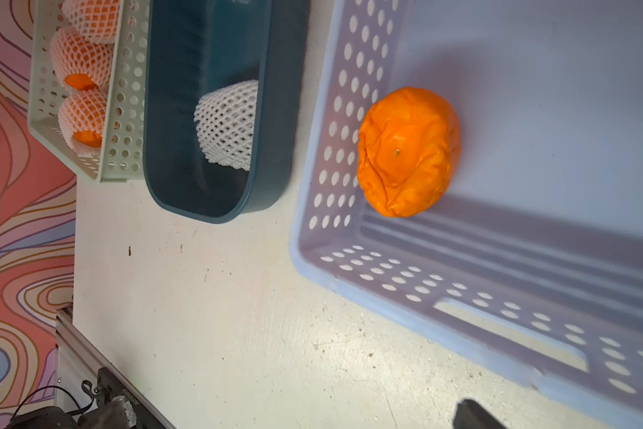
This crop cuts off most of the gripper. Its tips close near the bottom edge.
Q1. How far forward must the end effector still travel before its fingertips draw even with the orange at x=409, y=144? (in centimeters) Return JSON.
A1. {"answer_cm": 14.7}

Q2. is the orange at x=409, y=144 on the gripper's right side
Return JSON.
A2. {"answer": true}

